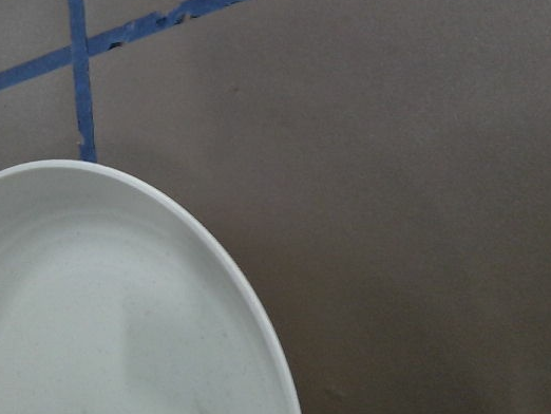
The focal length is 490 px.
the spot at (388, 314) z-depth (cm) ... 17.5
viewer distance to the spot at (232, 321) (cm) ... 17.6
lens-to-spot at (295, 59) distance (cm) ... 19.5
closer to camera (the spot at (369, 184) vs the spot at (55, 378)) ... spot at (369, 184)
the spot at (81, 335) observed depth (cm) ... 20.8
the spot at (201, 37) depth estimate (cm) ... 21.2
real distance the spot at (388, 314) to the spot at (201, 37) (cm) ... 13.9
